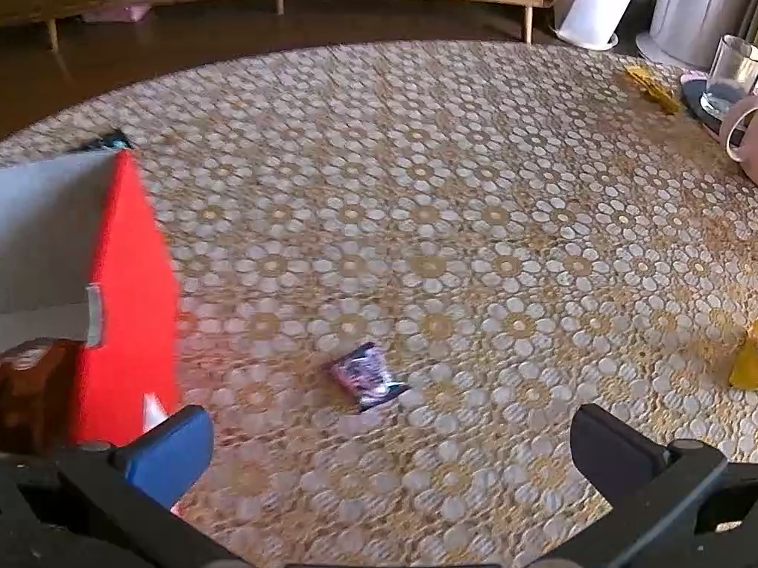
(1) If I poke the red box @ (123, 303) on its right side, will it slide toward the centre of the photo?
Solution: no
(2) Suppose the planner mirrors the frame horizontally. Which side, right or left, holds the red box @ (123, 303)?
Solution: right
